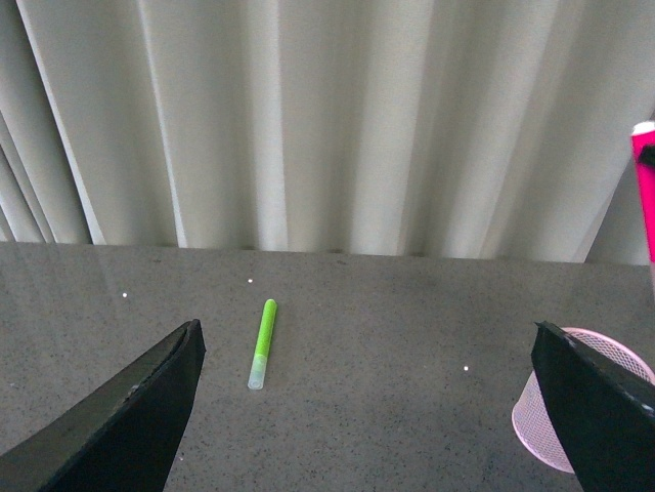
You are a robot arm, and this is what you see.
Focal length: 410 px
Judging by eye, pixel (x=564, y=304) is 57.1 cm from the camera.
Between pixel (x=522, y=90) and pixel (x=333, y=177), the object deeper in the scene is pixel (x=333, y=177).
Pixel (x=337, y=138) appears at a camera distance of 57.7 cm.
In terms of distance to the camera, between pixel (x=504, y=320) and pixel (x=161, y=373) the larger belongs to pixel (x=504, y=320).
Along the camera's viewing axis, pixel (x=514, y=22) is 47.9 cm out.
The estimated distance from pixel (x=522, y=90) to pixel (x=161, y=373) is 55.9 cm.
